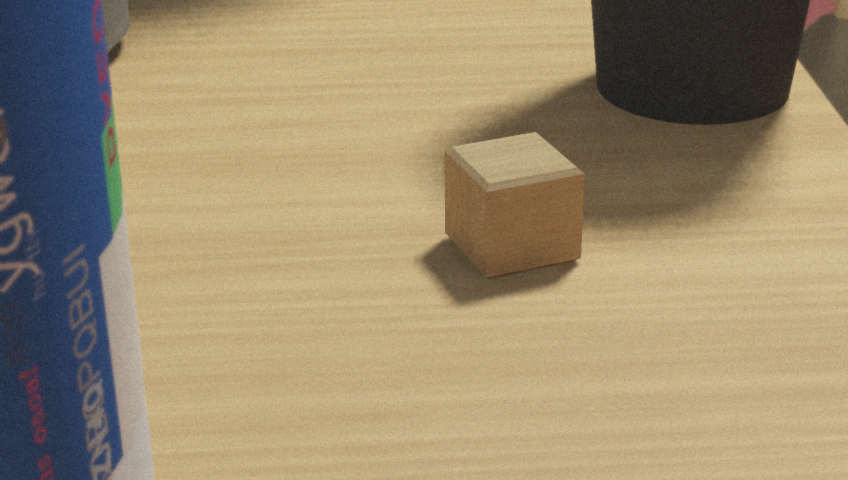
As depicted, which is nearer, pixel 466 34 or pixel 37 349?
pixel 37 349

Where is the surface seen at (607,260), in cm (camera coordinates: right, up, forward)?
(3.9, -0.4, 32.7)

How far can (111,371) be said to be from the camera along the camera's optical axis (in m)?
0.19

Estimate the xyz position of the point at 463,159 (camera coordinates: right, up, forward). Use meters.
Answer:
(0.008, 0.017, 0.320)

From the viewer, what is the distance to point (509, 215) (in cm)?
31.4

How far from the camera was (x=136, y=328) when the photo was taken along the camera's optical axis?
206 millimetres

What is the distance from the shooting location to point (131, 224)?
344 mm

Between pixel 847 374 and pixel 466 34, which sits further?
pixel 466 34

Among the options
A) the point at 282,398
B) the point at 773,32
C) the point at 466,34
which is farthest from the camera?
the point at 466,34

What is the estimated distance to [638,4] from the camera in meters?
0.38

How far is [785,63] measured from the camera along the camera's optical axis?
1.277ft

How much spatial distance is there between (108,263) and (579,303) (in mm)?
141

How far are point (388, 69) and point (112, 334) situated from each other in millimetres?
243

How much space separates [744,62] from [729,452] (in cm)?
14.3

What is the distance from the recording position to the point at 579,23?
0.46 m

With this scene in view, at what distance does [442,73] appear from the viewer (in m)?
0.42

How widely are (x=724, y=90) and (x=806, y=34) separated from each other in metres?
1.45
